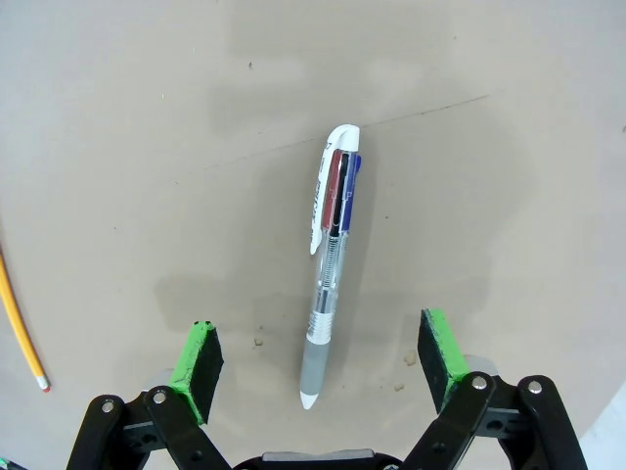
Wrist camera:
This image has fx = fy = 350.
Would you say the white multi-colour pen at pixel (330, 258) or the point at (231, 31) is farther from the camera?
the white multi-colour pen at pixel (330, 258)

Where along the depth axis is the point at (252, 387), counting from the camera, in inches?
7.1 in

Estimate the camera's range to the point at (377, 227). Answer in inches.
5.6 in

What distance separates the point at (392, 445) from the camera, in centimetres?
21.0 cm

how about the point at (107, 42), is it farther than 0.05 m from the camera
yes

